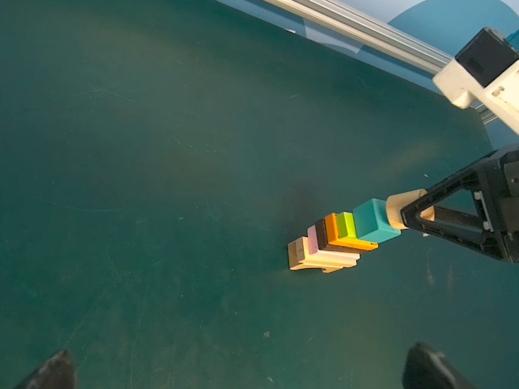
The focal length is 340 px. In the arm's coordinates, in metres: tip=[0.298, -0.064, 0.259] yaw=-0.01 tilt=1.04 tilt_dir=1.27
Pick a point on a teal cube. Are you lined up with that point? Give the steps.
Teal cube: pixel (374, 230)
Where the gripper would land if lowered vertically: (105, 368)
Error right in the image ~ 0.205 m
Error up in the image ~ 0.102 m
Image right, in the arm's axes = (cos(yaw), sin(yaw)) = (cos(-0.01), sin(-0.01)) = (1.000, -0.010)
Image up, in the arm's axes = (-sin(yaw), cos(yaw)) = (0.010, 1.000)
Move = error right * image right + error up * image up = 0.205 * (1.000, -0.010) + 0.102 * (0.010, 1.000) = (0.206, 0.100) m
Target = tip + move = (0.298, -0.064) + (0.206, 0.100) = (0.504, 0.036) m
Distance to move = sqrt(0.206**2 + 0.100**2) = 0.229 m
Lined up (within 0.02 m)? 0.229 >= 0.02, so no
